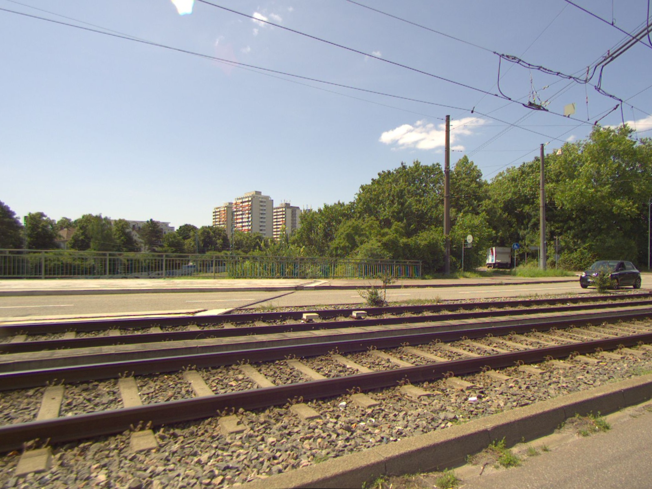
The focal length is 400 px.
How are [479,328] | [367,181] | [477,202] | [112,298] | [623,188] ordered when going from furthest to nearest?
1. [623,188]
2. [477,202]
3. [367,181]
4. [112,298]
5. [479,328]

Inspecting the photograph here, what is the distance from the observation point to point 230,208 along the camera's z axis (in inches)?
2627

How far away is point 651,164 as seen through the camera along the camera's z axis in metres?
50.7

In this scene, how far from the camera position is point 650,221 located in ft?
171

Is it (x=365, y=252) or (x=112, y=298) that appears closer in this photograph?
(x=112, y=298)

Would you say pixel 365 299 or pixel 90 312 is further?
pixel 365 299

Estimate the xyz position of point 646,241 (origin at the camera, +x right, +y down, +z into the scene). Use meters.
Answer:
(42.63, -0.33, 53.99)

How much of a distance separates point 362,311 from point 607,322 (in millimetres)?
5440

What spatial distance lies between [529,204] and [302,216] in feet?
137

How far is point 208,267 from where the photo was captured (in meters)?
20.2

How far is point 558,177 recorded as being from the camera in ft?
184

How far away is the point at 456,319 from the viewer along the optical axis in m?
7.95

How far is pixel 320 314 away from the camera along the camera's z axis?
8.78m

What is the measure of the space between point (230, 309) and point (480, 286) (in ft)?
49.8

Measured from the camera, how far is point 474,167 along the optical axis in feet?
143

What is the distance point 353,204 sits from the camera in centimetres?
3450

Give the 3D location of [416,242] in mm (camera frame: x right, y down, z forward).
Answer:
(6368, -156, 28475)

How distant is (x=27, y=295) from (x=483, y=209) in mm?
39799

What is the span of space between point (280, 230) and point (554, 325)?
1682 cm

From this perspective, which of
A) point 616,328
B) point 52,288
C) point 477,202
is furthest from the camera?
point 477,202

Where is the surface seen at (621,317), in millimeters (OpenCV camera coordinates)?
(7227, 1716, 9907)

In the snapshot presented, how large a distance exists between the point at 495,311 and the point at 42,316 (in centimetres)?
950

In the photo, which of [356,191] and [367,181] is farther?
[367,181]
